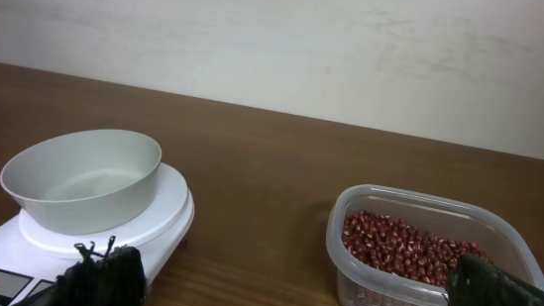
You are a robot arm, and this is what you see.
### In terms of horizontal position, is the white bowl at 78,179 to the right of the gripper?
(1) Yes
(2) No
(2)

### which way should the gripper go, right or left, to line up with the white scale at 32,252?
(1) right
(2) left
(2)

### To place the white scale at 32,252 at the white bowl at 78,179, would a person move it down or up in the picture?
(1) up
(2) down
(1)

